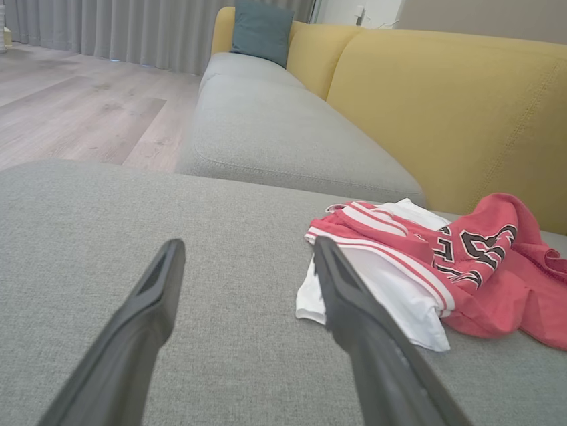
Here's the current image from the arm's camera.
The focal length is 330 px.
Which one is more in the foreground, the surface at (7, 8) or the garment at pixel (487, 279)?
the garment at pixel (487, 279)

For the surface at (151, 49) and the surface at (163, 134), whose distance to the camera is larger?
the surface at (151, 49)

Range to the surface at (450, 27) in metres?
1.35 m

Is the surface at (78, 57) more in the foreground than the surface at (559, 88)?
no

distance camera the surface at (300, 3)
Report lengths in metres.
3.31 m

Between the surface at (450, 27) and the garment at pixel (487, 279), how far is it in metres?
1.36 m

